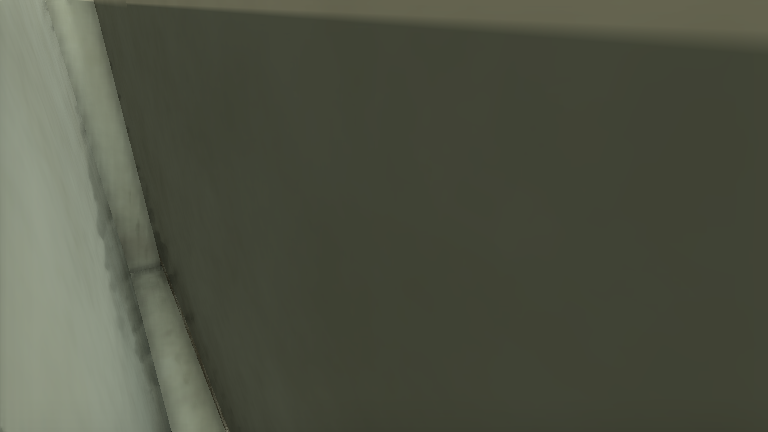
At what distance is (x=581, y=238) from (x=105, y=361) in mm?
307

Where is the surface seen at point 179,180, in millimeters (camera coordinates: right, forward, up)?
(-341, 575, 59)

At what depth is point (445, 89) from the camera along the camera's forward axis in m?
0.107

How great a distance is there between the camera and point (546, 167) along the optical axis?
0.289 ft

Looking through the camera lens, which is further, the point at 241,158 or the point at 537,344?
the point at 241,158

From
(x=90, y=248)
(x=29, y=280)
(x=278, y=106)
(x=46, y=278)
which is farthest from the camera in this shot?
(x=90, y=248)

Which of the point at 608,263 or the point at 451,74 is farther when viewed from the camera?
the point at 451,74

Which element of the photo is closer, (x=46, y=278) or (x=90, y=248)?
(x=46, y=278)

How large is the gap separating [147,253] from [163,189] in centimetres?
95.9

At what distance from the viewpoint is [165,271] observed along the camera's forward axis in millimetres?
1470

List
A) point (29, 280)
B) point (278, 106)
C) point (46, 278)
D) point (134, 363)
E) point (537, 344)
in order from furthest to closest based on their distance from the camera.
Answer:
point (134, 363)
point (278, 106)
point (46, 278)
point (29, 280)
point (537, 344)

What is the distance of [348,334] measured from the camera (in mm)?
203

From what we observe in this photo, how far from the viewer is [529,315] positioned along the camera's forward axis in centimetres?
10.2

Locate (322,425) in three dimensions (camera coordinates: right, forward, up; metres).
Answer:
(-0.050, 0.281, -0.171)

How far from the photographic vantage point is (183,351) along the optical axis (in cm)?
120.8

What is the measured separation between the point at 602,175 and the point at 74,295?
0.888 feet

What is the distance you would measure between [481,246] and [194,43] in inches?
13.15

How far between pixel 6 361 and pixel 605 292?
15.6 centimetres

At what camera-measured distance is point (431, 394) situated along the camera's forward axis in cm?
15.1

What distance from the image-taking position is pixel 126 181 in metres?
1.380

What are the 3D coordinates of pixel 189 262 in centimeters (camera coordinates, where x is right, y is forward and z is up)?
(-41.2, 73.0, -9.9)

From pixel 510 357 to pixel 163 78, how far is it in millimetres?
553

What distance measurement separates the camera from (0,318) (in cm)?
9.6
